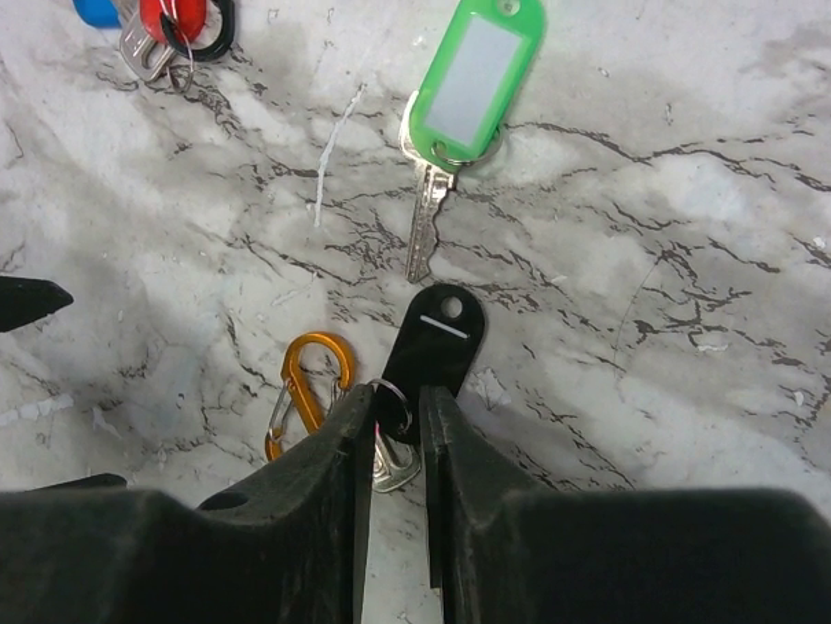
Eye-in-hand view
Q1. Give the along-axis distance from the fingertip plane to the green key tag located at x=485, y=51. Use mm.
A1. 59 millimeters

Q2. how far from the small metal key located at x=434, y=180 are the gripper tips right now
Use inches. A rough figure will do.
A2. 2 inches

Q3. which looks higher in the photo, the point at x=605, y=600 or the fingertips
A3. the fingertips

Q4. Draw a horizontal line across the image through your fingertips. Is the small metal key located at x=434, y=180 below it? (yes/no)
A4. no

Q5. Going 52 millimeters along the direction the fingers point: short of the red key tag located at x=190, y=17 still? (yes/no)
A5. yes

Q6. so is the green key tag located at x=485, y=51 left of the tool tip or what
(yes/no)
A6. no

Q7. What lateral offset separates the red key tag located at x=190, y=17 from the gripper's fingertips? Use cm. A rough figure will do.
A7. 7 centimeters left

